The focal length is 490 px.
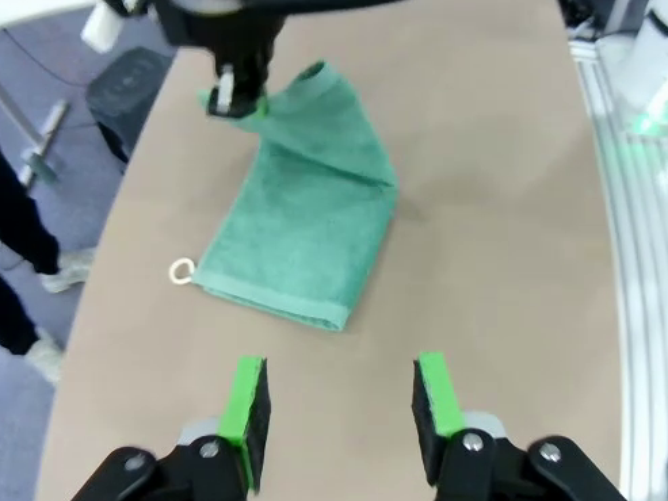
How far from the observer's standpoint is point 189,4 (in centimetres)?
26.8

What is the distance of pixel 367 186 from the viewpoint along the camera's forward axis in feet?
1.752

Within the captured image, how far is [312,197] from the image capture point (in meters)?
0.538

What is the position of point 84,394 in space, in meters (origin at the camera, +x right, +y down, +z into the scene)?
(-0.269, 0.155, 0.469)

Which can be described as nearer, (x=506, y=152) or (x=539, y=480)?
(x=539, y=480)

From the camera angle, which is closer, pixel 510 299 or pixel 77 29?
pixel 510 299

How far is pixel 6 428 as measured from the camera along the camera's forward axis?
1.303 m

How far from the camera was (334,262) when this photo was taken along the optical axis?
49.9 cm

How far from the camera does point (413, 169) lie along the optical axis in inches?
21.63

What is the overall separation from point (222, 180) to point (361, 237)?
18.7 cm

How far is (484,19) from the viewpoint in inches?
26.06

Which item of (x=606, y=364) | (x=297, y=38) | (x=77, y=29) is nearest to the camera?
(x=606, y=364)

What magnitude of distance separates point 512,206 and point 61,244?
1.650 metres

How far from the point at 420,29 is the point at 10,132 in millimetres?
2160

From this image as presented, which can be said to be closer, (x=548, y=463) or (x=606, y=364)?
(x=548, y=463)

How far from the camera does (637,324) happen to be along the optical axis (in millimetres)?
570

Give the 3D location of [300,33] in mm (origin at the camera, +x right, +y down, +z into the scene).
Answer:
(-51, -323, 683)

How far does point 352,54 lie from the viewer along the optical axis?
649 mm

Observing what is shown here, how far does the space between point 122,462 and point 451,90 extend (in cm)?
60.1

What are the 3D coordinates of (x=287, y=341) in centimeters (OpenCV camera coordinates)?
(-4.5, 8.9, 47.5)

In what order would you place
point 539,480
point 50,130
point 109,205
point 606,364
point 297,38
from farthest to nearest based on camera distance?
1. point 50,130
2. point 109,205
3. point 297,38
4. point 606,364
5. point 539,480

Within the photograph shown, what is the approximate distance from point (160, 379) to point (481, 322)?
0.326 m

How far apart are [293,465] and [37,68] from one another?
260.5cm
